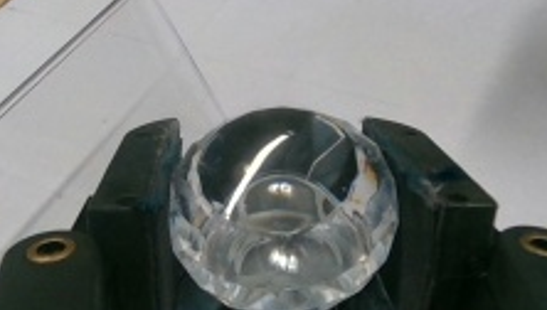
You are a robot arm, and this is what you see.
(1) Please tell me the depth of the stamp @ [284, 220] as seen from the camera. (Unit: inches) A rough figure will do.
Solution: Roughly 3 in
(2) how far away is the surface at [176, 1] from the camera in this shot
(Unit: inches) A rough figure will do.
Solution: Roughly 15 in
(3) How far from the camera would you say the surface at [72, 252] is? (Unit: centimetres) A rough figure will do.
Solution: Roughly 7 cm
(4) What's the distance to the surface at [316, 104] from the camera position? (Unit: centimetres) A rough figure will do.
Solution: Roughly 29 cm
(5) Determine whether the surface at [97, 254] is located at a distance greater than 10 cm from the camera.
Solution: No
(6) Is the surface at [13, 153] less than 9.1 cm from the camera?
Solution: No
